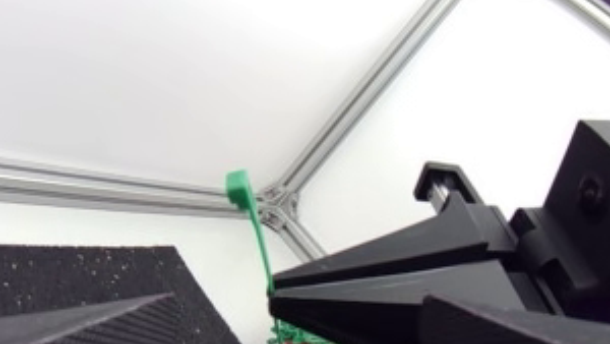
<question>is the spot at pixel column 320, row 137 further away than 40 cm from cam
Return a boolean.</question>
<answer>true</answer>
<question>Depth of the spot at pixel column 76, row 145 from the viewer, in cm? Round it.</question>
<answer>56 cm</answer>
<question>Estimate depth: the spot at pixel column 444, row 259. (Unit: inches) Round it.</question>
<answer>6 in</answer>
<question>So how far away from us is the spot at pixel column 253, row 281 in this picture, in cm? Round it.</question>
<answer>74 cm</answer>
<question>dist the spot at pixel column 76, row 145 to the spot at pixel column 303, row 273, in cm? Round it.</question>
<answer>52 cm</answer>
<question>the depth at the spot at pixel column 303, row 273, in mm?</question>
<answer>145 mm</answer>
